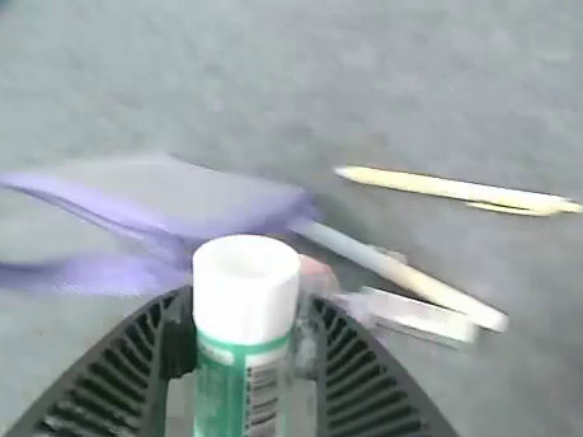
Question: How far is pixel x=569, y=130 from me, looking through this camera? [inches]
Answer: Close to 14.8 in.

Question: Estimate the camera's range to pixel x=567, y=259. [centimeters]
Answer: That's 33.3 cm.

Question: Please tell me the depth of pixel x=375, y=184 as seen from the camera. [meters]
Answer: 0.388 m from the camera.

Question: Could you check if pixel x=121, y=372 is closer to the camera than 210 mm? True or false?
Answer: true

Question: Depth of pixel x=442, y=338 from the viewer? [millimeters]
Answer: Maybe 327 mm.

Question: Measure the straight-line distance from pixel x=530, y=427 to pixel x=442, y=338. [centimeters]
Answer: Roughly 6.1 cm in a straight line.

